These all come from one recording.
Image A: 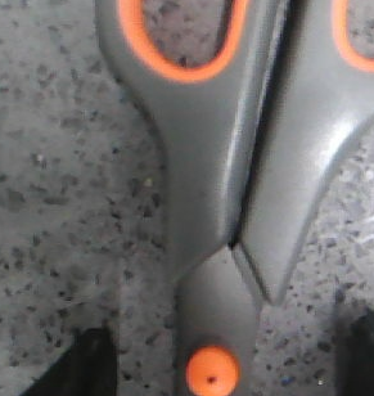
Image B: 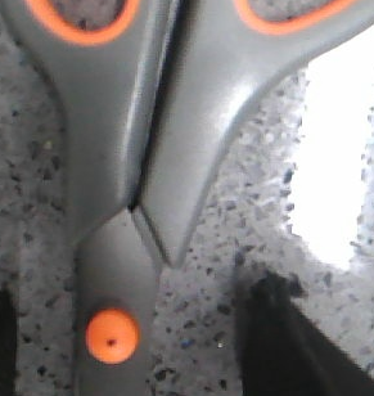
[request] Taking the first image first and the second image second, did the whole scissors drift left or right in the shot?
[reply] left
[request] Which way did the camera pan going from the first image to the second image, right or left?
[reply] right
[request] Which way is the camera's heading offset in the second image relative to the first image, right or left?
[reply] right
